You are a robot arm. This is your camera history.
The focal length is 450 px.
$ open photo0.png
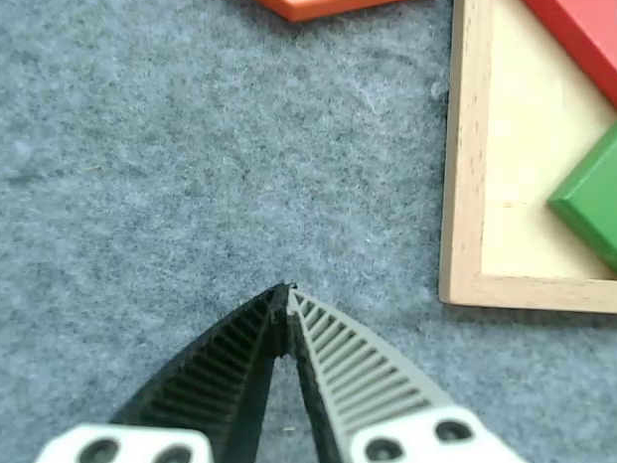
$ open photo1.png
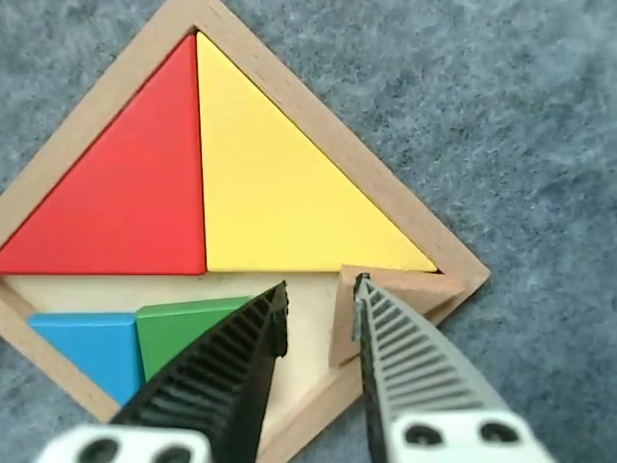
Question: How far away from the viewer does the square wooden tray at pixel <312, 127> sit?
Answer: 12.5 cm

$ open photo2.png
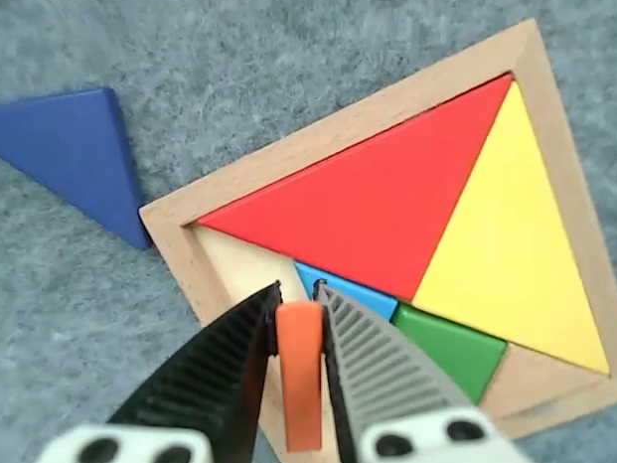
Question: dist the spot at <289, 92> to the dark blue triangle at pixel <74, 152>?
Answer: 6.2 cm

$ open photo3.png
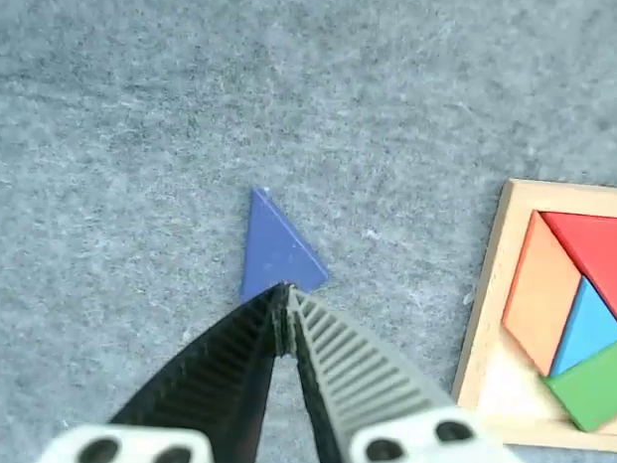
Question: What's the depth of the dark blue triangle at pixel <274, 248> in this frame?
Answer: 17.6 cm

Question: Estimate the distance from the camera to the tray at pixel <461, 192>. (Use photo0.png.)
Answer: 12.7 cm

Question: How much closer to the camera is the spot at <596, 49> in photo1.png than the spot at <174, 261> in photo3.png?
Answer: 5.6 cm

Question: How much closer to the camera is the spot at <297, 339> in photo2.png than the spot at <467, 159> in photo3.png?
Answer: 5.2 cm

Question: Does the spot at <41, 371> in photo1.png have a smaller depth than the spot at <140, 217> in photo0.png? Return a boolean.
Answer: false

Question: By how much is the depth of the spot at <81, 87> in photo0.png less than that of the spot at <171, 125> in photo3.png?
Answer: 3.5 cm

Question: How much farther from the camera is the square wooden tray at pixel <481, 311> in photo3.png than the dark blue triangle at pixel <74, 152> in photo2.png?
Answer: 5.3 cm

